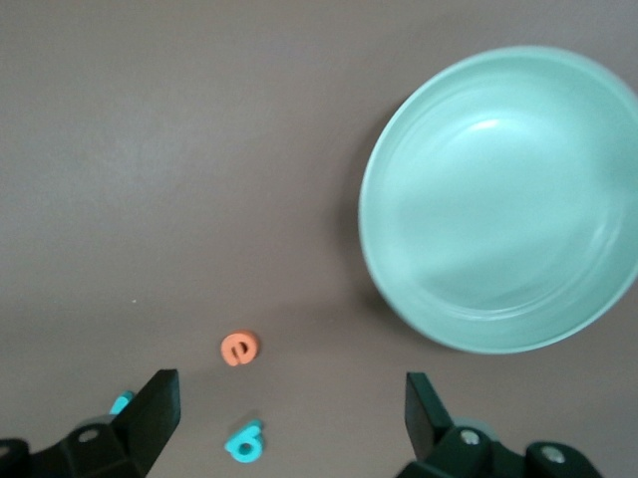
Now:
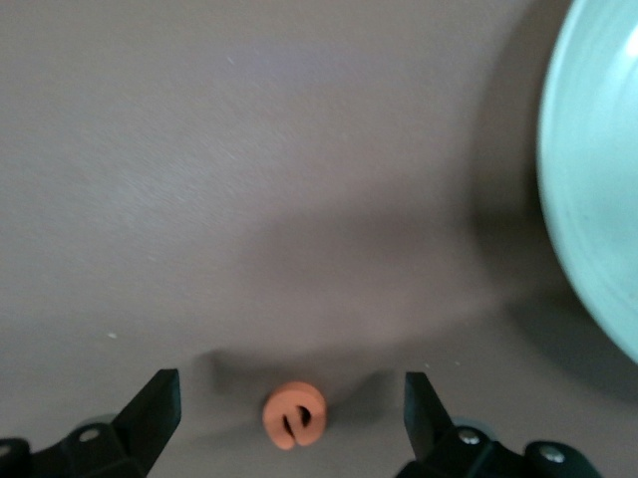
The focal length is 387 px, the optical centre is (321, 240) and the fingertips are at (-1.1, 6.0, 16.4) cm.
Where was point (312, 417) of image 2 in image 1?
[249, 348]
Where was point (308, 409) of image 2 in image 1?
[246, 344]
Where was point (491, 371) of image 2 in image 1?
[350, 326]
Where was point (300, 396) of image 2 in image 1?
[242, 336]
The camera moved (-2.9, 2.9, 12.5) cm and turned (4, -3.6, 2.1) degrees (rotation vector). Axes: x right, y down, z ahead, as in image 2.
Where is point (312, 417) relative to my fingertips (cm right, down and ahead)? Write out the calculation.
Match in image 1: (249, 348)
Lens distortion: small
With the camera's turn undone = (249, 348) rotated by (-4, 3.6, -2.1) degrees = (277, 379)
Shift in y = 379 - 417 = -38 px
Pixels from centre = 379 - 240 = 139 px
Depth = (focal length * move down - pixels from centre * move ahead) / shift = (387 * 2.9 - 139 * 12.5) / (-38) = (1122.3 - 1737.5) / (-38) = -615.2 / (-38) = 16.2 cm
Right of the camera = (x - centre x) * depth / focal length = (312 - 321) * 16.2 / 387 = -0.4 cm
Down from the camera = (y - centre y) * depth / focal length = (417 - 240) * 16.2 / 387 = 7.4 cm
From the fingertips = (right, down, depth) - fingertips = (-0.4, 7.4, 16.2) - (-1.1, 6.0, 16.4) = (0.7, 1.4, -0.2) cm
Would the fingertips close on that exact spot? maybe
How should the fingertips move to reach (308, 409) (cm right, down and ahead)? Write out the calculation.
Match in image 1: (246, 344)
Lens distortion: small
With the camera's turn undone = (246, 344) rotated by (-4, 3.6, -2.1) degrees = (274, 375)
Shift in x = 274 - 308 = -34 px
Pixels from centre = 274 - 321 = -47 px
Depth = (focal length * move right - pixels from centre * move ahead) / shift = (387 * (-2.9) - (-47) * 12.5) / (-34) = (-1122.3 - (-587.5)) / (-34) = -534.8 / (-34) = 15.7 cm
Right of the camera = (x - centre x) * depth / focal length = (308 - 321) * 15.7 / 387 = -0.5 cm
Down from the camera = (y - centre y) * depth / focal length = (409 - 240) * 15.7 / 387 = 6.9 cm
From the fingertips = (right, down, depth) - fingertips = (-0.5, 6.9, 15.7) - (-1.1, 6.0, 16.4) = (0.6, 0.9, -0.7) cm
Would the fingertips close on that exact spot? yes
